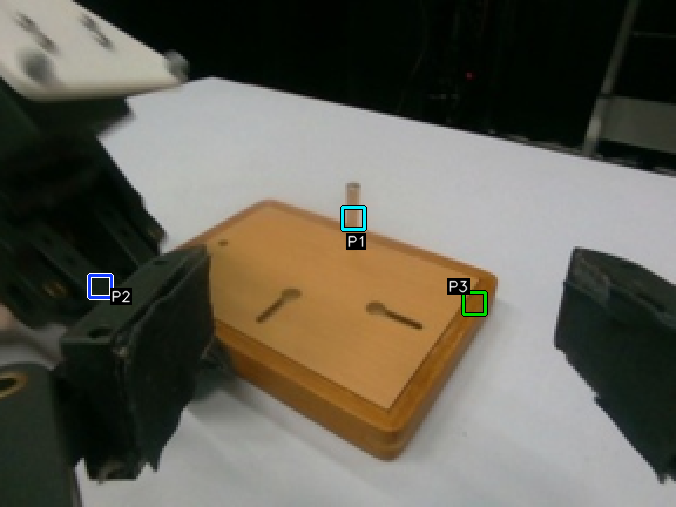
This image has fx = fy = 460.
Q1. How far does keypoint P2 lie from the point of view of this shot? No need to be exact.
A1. 16 centimetres

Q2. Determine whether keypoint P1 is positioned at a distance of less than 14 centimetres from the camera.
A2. No

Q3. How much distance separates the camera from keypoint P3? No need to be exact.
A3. 23 centimetres

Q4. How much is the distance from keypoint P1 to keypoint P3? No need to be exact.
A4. 8 centimetres

